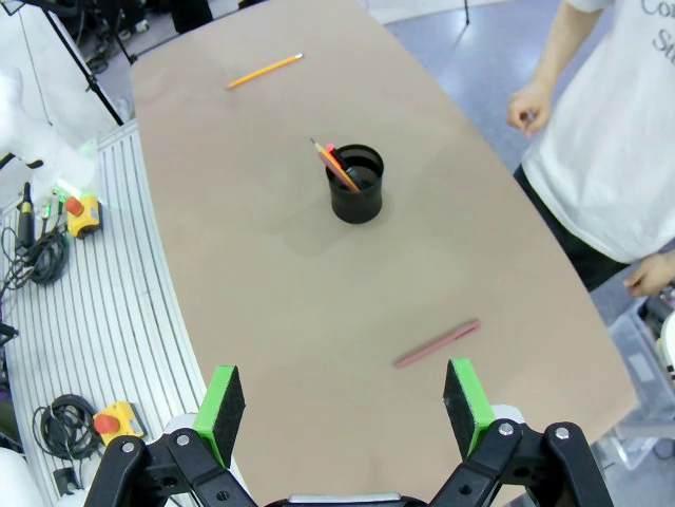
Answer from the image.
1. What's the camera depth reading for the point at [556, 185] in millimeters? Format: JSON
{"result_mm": 649}
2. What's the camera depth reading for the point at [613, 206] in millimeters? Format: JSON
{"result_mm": 553}
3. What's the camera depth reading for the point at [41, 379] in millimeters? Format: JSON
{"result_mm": 680}
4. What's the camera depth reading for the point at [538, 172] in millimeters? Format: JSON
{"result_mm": 690}
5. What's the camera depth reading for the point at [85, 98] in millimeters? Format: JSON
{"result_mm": 1513}
